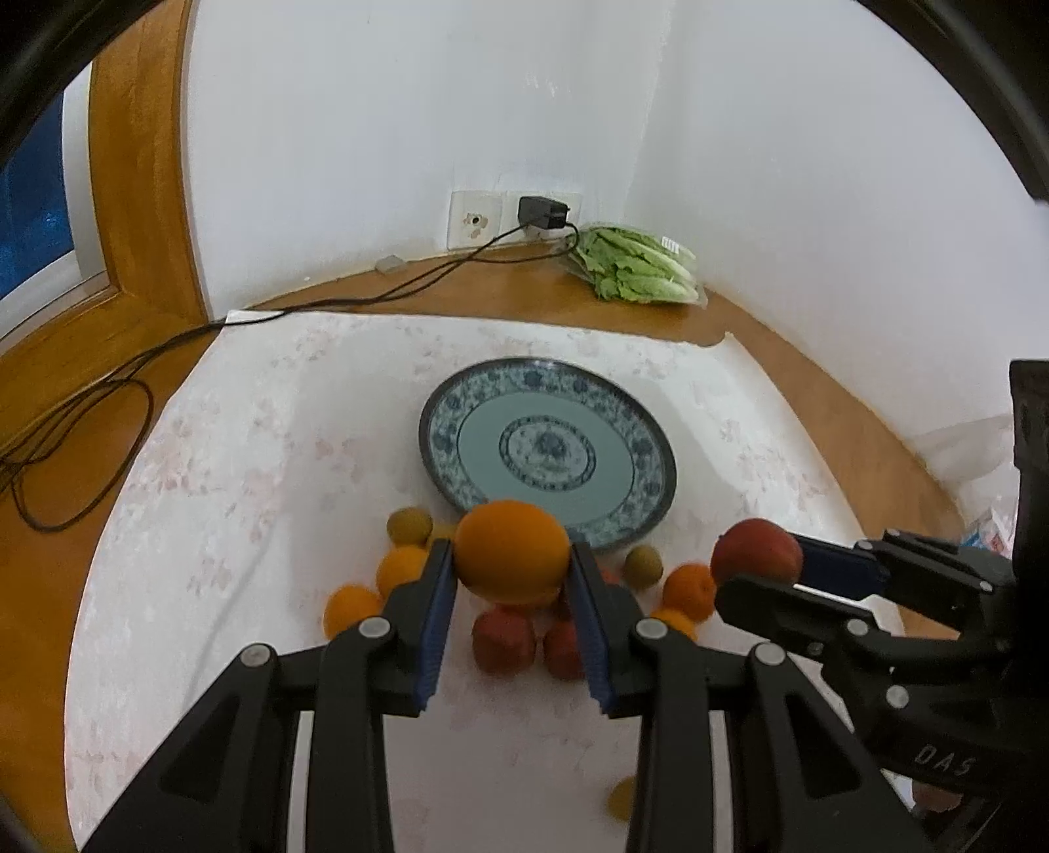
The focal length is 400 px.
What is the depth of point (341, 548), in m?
0.20
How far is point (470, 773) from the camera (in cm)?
13.7
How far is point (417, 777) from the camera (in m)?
0.13
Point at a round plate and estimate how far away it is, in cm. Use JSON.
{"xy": [544, 434], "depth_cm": 28.6}
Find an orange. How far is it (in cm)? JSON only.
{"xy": [351, 602], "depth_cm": 15.9}
